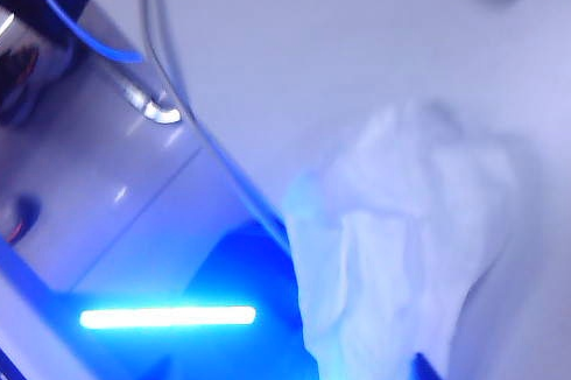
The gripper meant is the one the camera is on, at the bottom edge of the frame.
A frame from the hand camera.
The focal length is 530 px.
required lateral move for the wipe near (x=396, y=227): Right
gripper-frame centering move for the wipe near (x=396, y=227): 2.6 cm right; 3.8 cm down
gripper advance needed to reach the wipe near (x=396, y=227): 8.6 cm
